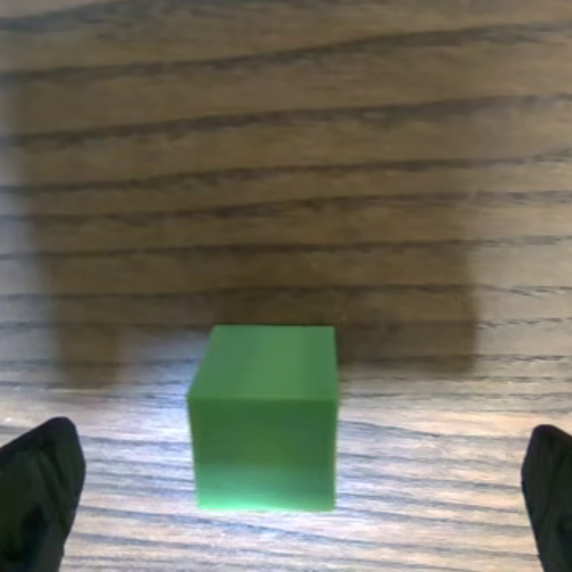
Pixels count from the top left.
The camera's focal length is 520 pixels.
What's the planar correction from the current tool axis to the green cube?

0.006 m left; 0.012 m up

